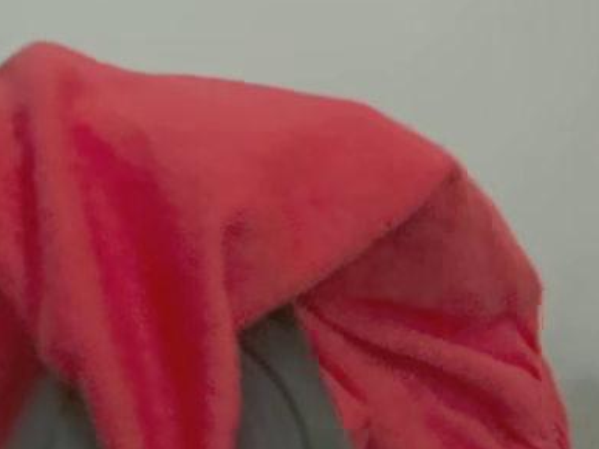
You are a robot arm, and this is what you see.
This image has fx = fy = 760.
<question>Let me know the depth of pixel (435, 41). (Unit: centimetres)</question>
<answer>64.0 centimetres.</answer>
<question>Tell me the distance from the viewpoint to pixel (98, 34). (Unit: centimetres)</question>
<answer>49.3 centimetres.</answer>
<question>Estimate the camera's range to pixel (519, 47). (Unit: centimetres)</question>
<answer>68.8 centimetres.</answer>
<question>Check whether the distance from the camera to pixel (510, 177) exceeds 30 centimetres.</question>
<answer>Yep.</answer>
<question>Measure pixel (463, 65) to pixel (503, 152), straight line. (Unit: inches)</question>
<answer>4.1 inches.</answer>
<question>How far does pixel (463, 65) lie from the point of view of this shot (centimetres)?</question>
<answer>66.4 centimetres.</answer>
